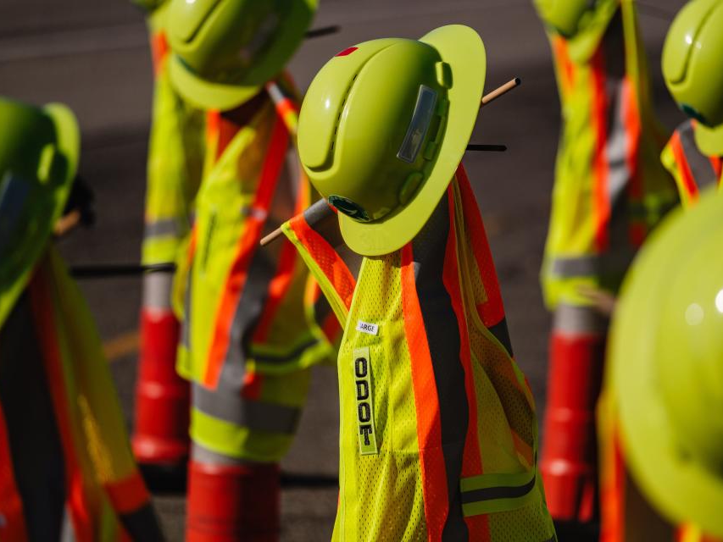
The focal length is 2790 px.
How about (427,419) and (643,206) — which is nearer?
(427,419)

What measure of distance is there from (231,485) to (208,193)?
1.09m

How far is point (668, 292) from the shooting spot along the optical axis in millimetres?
4691

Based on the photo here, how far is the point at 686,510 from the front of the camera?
469 centimetres

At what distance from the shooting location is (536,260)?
18578mm

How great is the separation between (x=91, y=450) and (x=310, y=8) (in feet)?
10.2

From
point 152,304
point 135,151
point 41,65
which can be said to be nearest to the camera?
point 152,304

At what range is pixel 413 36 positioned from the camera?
28312 mm

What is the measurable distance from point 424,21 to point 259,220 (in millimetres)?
20812

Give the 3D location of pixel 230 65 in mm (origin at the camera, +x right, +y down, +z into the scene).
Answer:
(-479, -750, 10195)

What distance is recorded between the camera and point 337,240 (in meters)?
7.45

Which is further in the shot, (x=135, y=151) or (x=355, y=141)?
(x=135, y=151)

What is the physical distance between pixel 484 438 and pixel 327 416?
7.70m

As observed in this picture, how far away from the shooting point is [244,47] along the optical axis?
10141mm

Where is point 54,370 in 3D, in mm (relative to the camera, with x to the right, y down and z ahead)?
(-842, 273, 7672)

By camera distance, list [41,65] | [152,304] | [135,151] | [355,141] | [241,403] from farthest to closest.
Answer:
[41,65], [135,151], [152,304], [241,403], [355,141]

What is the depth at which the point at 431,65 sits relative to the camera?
6937mm

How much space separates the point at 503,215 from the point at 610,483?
14.7 metres

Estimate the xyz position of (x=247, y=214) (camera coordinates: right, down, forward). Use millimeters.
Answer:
(-419, -206, 10227)

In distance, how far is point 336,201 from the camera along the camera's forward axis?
693cm

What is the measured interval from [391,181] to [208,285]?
3.61 meters

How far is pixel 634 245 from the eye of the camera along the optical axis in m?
11.2

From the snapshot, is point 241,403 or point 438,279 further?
point 241,403
